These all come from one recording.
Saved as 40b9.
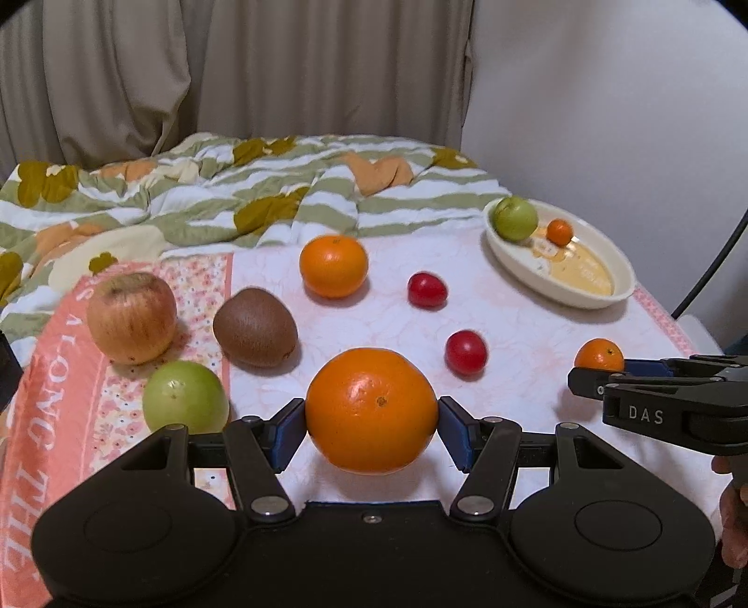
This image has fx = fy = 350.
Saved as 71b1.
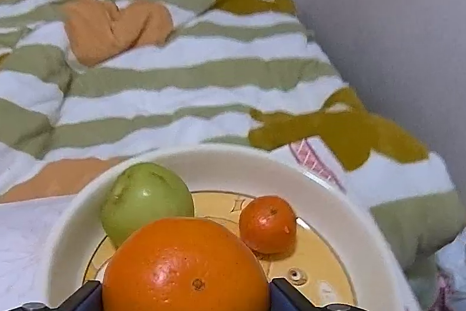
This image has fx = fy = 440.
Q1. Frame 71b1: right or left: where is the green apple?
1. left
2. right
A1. 1. left

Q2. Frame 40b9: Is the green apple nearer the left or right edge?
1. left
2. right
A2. 1. left

